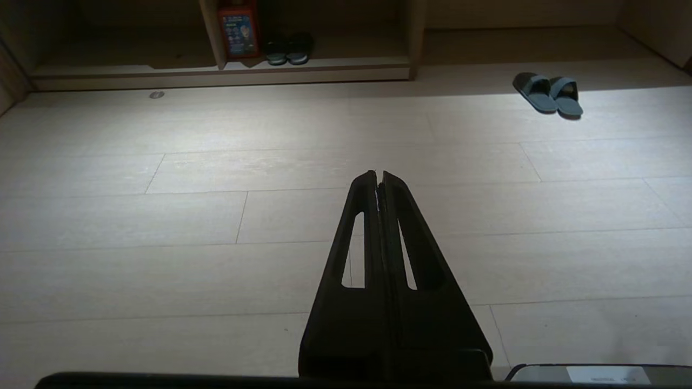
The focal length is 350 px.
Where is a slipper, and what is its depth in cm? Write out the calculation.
Location: (532, 84)
Endpoints: (528, 101), (549, 80)
Size in the image = sqrt((549 - 528)^2 + (101 - 80)^2) = 30 px
Physical size ≈ 11.4 cm
Distance = focal length * physical size / size in the image = 350 * 11.4 / 30 = 133.0 cm
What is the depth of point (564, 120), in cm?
128.6
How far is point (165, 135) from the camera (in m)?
1.26
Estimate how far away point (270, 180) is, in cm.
109.0
